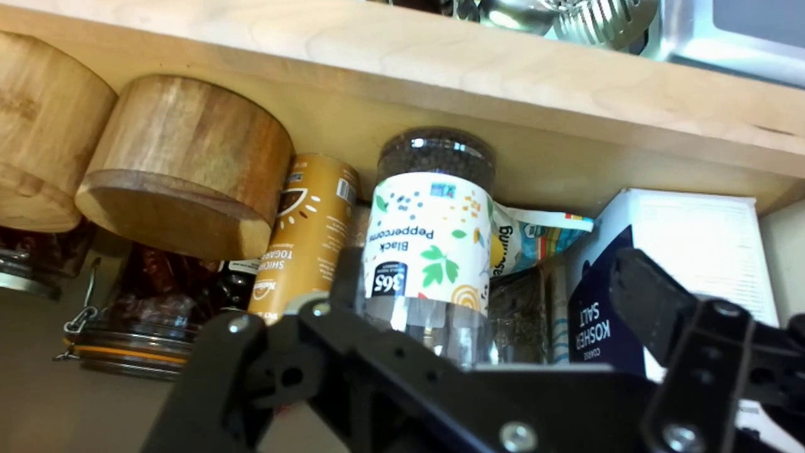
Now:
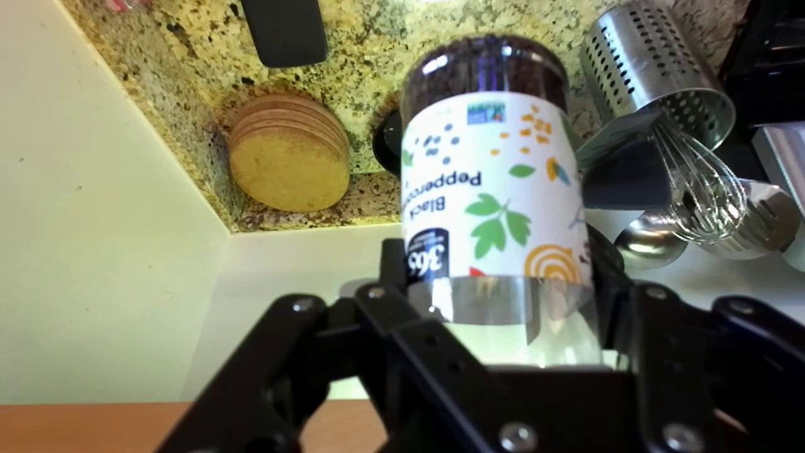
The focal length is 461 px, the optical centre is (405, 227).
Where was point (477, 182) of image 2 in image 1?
moved
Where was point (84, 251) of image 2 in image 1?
out of view
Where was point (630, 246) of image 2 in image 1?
[494, 14]
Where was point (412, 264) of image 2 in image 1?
moved
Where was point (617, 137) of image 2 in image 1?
out of view
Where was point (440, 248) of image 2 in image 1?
moved
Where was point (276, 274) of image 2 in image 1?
out of view
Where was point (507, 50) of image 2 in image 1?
moved
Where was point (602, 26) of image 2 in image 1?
out of view
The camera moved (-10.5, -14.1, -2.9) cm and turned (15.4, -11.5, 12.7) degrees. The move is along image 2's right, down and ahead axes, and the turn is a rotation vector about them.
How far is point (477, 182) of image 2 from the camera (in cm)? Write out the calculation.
In image 1: it moved, so can't triangulate
Estimated depth ≈ 13.6 cm
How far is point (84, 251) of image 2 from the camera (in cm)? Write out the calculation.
In image 1: out of view, so can't triangulate
Estimated depth ≈ 49.5 cm
